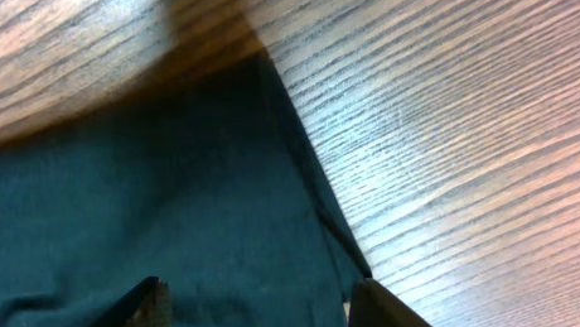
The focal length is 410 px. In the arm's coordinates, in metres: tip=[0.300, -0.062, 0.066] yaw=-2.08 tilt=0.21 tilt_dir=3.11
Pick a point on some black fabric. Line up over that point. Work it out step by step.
Black fabric: at (170, 190)
Going straight down, the gripper lands at: (241, 134)
Gap right in the image ≈ -0.028 m
Gap up in the image ≈ -0.025 m
Image right, in the arm's axes = (cos(yaw), sin(yaw)) = (cos(-2.08), sin(-2.08)) = (-0.487, -0.873)
Image up, in the arm's axes = (-sin(yaw), cos(yaw)) = (0.873, -0.487)
Move = gap right × image right + gap up × image up = -0.028 × (-0.487, -0.873) + (-0.025) × (0.873, -0.487) = (-0.008, 0.037) m
New position = tip + move = (0.300, -0.062) + (-0.008, 0.037) = (0.292, -0.025) m
Distance to move = √((-0.008)² + 0.037²) = 0.038 m
Lined up before moving (within 0.02 m)? 0.038 ≥ 0.02, so no
